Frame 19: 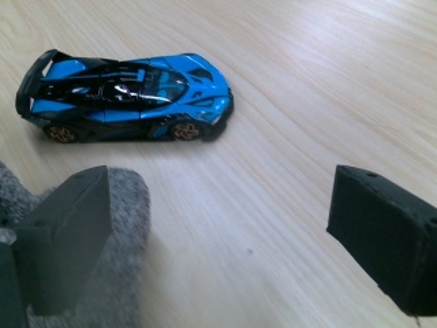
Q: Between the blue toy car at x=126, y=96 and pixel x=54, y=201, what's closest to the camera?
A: pixel x=54, y=201
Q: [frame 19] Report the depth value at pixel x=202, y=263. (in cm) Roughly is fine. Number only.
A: 17
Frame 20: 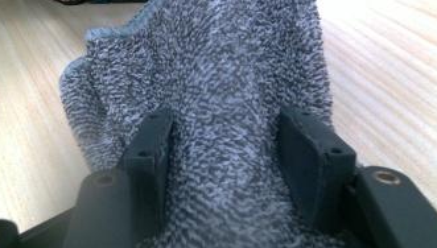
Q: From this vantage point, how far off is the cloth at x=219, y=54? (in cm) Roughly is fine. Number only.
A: 10
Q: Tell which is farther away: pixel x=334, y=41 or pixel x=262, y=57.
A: pixel x=334, y=41
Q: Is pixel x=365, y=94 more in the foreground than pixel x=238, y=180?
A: nope
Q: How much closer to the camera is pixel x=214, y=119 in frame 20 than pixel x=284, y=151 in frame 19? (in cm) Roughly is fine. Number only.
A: 12
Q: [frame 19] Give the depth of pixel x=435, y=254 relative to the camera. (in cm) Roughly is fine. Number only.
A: 7
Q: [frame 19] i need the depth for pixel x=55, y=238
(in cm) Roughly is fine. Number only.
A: 6
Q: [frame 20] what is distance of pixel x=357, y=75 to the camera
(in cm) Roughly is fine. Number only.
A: 14
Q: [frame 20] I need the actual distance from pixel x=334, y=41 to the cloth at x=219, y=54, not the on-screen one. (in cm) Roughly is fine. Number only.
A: 8
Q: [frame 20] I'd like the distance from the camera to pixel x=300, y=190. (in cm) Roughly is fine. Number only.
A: 8
